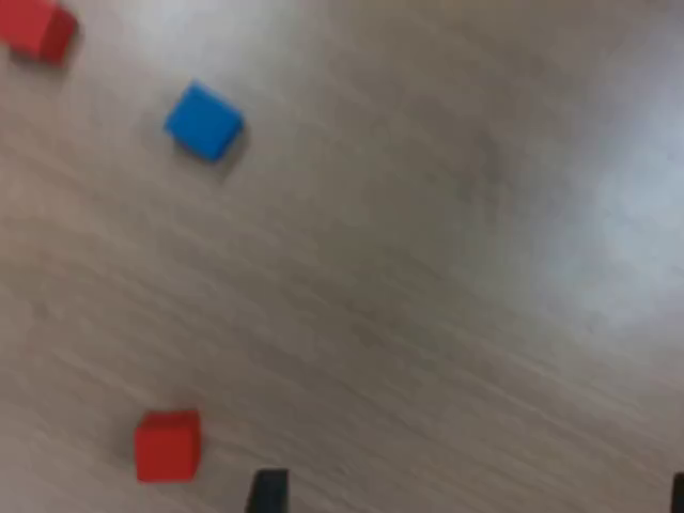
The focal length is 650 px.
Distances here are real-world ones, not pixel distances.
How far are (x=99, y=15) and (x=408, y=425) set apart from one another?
0.249 m

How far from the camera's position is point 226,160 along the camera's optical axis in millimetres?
318

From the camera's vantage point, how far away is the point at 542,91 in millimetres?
325

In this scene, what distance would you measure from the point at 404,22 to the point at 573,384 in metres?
0.201

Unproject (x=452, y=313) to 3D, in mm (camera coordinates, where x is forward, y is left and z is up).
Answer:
(331, -57, -28)

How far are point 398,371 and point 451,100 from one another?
138 mm

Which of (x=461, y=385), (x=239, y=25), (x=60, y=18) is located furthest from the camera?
(x=461, y=385)

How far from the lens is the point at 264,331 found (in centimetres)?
32.5

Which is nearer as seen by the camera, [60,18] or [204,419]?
[60,18]

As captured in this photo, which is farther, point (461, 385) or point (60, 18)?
point (461, 385)

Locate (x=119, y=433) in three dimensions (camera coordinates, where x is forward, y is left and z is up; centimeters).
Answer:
(32.4, 10.9, -8.6)

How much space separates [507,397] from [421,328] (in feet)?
0.187

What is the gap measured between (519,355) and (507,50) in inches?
5.99

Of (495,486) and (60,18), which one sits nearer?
(60,18)

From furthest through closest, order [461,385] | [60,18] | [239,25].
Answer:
1. [461,385]
2. [239,25]
3. [60,18]

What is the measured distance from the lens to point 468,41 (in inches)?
12.64

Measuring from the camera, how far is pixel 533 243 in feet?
1.085

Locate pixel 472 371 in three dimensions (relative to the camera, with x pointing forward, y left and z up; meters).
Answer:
(0.334, -0.067, -0.058)

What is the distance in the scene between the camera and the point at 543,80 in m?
0.325

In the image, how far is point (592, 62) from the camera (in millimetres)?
326

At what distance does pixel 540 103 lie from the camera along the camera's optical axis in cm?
32.5

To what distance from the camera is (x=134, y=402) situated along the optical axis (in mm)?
323

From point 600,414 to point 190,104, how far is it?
25.4 centimetres
